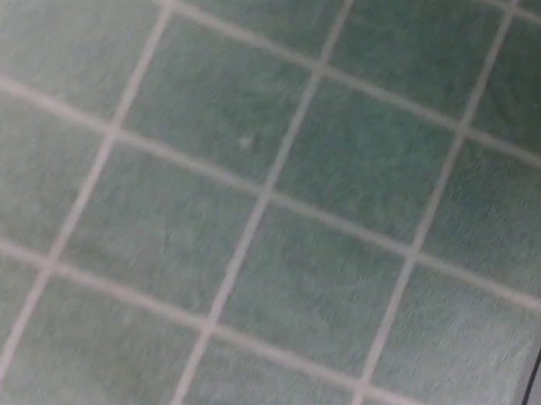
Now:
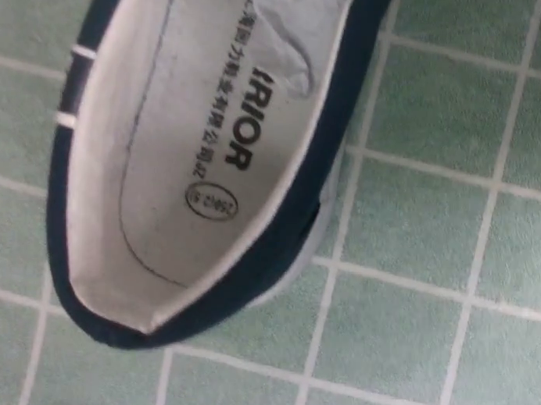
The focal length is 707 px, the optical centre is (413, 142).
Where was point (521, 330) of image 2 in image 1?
out of view
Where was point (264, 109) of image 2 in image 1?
out of view
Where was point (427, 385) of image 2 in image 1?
out of view
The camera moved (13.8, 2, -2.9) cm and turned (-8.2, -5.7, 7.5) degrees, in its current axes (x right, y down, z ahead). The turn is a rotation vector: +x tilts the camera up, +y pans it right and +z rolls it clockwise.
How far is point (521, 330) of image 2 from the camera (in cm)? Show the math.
Same point in image 1: out of view, so can't triangulate
Depth ≈ 24.7 cm
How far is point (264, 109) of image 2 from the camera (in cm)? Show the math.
Same point in image 1: out of view, so can't triangulate
Depth ≈ 22.8 cm
